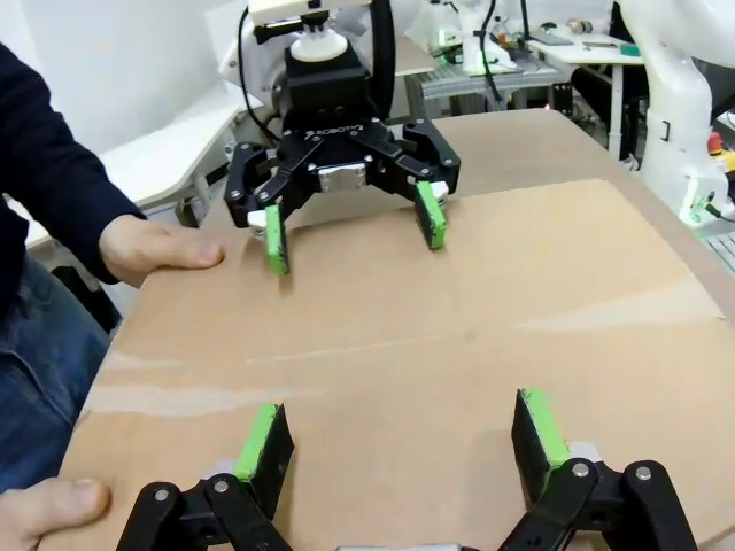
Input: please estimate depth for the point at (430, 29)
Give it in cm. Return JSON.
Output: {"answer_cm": 193.2}
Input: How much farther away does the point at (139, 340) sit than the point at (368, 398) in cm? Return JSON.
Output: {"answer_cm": 5.6}
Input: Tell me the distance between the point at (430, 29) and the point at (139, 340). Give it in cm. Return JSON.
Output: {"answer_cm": 224.8}
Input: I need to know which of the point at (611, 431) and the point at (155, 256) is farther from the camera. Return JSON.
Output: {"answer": "point at (155, 256)"}
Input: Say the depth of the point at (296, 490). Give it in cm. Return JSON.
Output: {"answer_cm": 14.2}
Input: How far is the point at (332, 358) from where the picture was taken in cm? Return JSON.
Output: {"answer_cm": 19.2}
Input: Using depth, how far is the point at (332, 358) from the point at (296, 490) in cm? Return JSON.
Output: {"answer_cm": 6.7}
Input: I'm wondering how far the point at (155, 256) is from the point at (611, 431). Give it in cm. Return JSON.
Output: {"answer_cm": 30.1}
